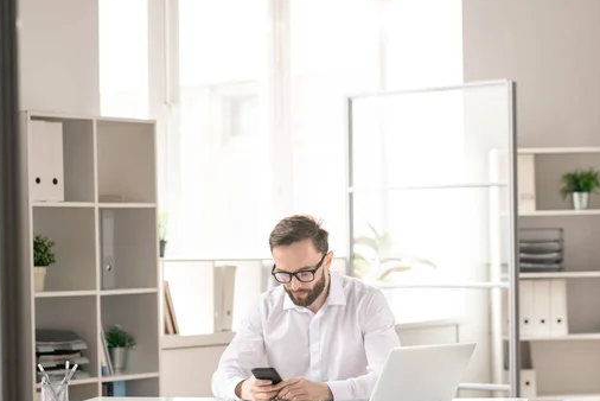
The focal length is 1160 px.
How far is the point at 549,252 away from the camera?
634cm

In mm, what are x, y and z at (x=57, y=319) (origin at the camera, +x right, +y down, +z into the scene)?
(-1035, 509, 4936)

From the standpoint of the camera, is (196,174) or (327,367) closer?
(327,367)

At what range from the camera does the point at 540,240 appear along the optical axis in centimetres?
644

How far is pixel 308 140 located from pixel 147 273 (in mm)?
1849

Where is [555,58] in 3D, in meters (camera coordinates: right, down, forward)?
(1.50, -0.83, 6.82)

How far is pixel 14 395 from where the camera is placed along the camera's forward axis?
5.83ft

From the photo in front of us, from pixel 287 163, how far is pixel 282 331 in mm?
2284

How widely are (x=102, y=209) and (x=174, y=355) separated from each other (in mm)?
837

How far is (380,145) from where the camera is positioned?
5.88m

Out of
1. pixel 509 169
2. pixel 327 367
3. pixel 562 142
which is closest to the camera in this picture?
pixel 327 367

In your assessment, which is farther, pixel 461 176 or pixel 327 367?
pixel 461 176

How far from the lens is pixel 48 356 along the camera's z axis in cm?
468

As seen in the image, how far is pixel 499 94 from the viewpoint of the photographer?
5.65m

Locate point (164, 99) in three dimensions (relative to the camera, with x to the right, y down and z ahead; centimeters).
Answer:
(-68, -51, 581)

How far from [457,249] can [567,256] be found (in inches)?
45.7

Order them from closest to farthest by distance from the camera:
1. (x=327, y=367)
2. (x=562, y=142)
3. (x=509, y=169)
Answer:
(x=327, y=367)
(x=509, y=169)
(x=562, y=142)

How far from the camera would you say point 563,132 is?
6.80m

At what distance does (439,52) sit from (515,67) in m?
0.45

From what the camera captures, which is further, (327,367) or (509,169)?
(509,169)

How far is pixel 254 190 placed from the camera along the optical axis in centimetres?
633

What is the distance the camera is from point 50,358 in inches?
184

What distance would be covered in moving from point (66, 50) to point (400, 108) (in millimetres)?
1739
